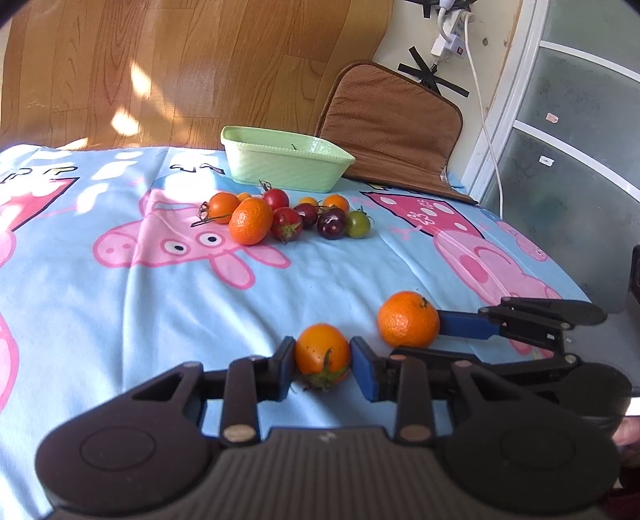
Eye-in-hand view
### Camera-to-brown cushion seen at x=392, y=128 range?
~59.2 cm

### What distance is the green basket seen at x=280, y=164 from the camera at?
~33.0 cm

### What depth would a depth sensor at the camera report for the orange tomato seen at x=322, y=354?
~13.8 cm

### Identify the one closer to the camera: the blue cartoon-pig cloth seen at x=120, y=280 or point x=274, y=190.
The blue cartoon-pig cloth seen at x=120, y=280

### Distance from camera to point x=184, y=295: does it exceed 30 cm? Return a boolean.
False

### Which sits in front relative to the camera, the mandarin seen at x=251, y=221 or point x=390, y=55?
The mandarin seen at x=251, y=221

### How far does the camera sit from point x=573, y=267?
~53.2 cm

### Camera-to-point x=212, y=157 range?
~41.7 cm

